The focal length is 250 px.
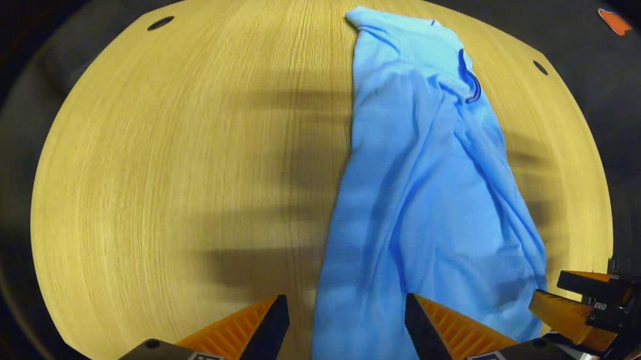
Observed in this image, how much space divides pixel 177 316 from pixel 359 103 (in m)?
0.28

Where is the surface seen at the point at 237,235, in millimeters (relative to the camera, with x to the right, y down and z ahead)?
(-67, 48, 179)

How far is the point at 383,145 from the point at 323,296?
0.15m

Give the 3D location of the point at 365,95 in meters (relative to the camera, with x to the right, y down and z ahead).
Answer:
(0.041, -0.096, 0.221)

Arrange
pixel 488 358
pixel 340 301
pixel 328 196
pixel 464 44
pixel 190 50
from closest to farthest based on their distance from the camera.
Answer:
pixel 488 358
pixel 340 301
pixel 328 196
pixel 190 50
pixel 464 44

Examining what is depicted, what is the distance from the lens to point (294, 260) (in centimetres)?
17.6

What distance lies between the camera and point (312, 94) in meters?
0.23

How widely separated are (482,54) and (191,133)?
45.7 cm

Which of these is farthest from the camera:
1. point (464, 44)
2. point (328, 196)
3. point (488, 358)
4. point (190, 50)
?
point (464, 44)

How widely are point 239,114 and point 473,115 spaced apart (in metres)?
0.25

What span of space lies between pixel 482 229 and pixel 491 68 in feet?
1.05

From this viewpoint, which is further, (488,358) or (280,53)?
(280,53)

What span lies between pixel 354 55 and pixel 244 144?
173mm

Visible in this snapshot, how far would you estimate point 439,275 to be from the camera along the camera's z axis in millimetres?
168

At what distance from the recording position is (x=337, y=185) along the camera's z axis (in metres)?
0.20

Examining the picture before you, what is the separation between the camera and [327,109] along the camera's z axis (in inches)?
8.70

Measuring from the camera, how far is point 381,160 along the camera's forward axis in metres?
0.20

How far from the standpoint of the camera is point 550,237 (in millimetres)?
202

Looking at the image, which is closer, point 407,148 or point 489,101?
point 407,148

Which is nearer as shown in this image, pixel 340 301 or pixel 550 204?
pixel 340 301

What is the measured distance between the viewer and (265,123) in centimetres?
21.2

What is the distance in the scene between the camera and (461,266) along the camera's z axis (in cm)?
17.0

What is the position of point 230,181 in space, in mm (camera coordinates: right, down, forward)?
(-75, 0, 192)
